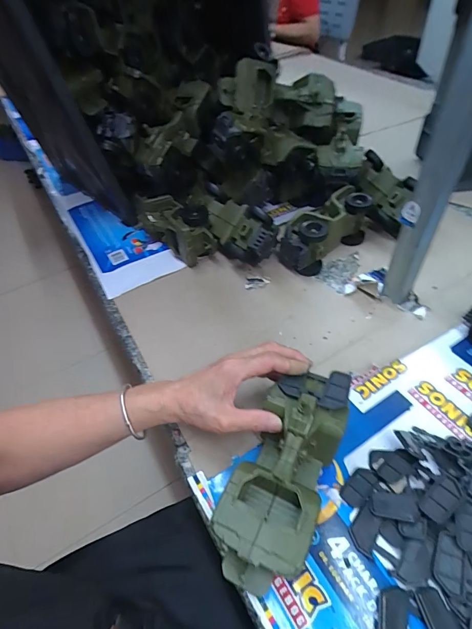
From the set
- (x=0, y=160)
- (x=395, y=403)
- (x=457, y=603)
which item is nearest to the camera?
(x=457, y=603)

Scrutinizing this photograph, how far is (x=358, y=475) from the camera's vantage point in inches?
14.37

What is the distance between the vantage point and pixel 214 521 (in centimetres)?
28.8

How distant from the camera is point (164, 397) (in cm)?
36.6

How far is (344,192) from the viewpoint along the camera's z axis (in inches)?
23.82

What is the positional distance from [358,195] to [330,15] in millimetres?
2019

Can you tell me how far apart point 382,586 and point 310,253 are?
1.317 feet

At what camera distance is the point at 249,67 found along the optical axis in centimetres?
54.3

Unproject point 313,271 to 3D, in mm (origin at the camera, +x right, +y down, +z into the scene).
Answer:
(125, -69, 580)

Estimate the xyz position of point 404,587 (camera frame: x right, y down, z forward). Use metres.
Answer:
(0.140, 0.228, 0.300)

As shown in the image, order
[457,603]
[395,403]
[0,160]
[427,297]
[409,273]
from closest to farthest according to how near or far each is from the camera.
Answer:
1. [457,603]
2. [395,403]
3. [409,273]
4. [427,297]
5. [0,160]

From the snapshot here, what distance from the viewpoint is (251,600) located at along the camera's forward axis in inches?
12.09

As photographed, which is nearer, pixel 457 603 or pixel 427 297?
pixel 457 603

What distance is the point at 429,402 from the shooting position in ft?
1.371

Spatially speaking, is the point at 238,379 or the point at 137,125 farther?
the point at 137,125

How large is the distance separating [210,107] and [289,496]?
0.600 meters

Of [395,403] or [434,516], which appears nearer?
[434,516]

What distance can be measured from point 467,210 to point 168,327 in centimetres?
58.1

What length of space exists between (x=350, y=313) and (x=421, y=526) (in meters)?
0.279

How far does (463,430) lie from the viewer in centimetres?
39.4

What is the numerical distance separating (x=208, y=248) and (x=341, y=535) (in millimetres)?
428

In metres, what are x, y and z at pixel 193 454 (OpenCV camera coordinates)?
(-0.046, 0.154, 0.395)

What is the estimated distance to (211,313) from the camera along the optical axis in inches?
22.36
